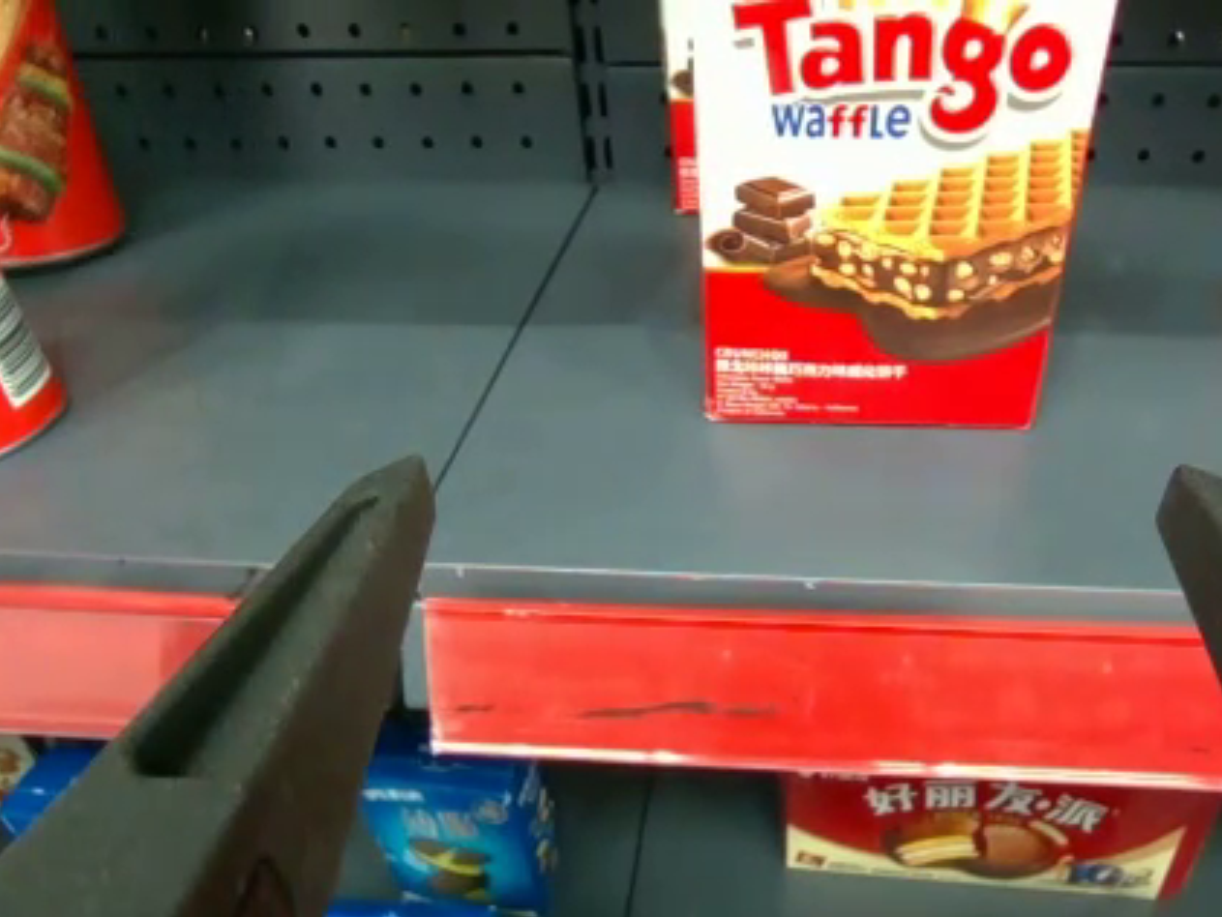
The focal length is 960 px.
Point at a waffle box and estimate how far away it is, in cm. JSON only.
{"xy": [892, 111], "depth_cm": 23.3}
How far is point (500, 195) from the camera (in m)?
0.44
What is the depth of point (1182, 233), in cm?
39.9
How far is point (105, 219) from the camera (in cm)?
40.4
